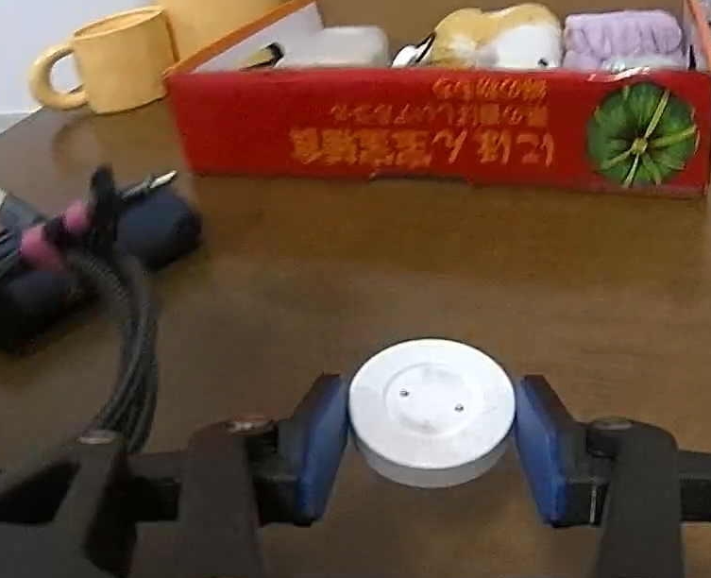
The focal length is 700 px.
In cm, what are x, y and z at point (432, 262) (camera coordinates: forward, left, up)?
(33.0, -3.6, 1.3)

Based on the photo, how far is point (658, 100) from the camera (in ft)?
1.02

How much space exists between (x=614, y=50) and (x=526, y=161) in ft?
0.49

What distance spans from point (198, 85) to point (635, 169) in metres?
0.26

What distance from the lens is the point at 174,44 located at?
0.63 m

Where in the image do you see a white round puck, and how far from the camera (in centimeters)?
(431, 420), 12.8 centimeters

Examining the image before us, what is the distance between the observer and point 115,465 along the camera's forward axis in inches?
3.39

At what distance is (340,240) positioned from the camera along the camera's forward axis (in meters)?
0.36

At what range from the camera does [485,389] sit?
0.432 ft

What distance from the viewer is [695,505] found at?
0.282 ft

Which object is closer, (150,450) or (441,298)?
(150,450)

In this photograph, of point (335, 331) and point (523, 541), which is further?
point (335, 331)

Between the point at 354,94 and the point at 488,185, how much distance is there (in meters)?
0.09

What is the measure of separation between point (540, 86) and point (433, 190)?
87 mm

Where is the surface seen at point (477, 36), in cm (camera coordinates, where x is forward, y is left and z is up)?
(48.2, -8.7, 18.3)

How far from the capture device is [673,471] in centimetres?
8.0

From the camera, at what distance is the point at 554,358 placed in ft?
0.86

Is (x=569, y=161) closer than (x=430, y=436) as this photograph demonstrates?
No
